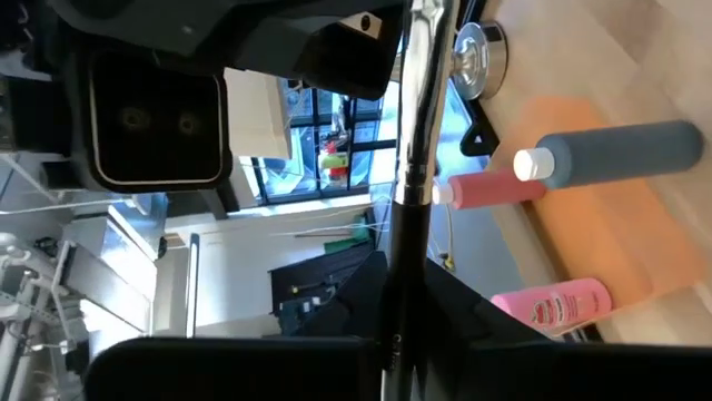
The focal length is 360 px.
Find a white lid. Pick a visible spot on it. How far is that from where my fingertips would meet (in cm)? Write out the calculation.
Where the fingertips would meet: at (392, 267), depth ≈ 11.0 cm
White lid: at (532, 163), depth ≈ 30.1 cm
Ahead = object depth - fingertip depth = 30.1 - 11.0 = 19.1 cm
Right of the fingertips ≈ 13.5 cm
Down from the fingertips ≈ -5.4 cm
Total distance = sqrt(ahead^2 + right^2 + down^2) = sqrt(19.1^2 + 13.5^2 + (-5.4)^2) = 24.0 cm
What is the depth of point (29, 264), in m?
2.178
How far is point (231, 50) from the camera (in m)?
0.099
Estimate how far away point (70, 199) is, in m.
2.769
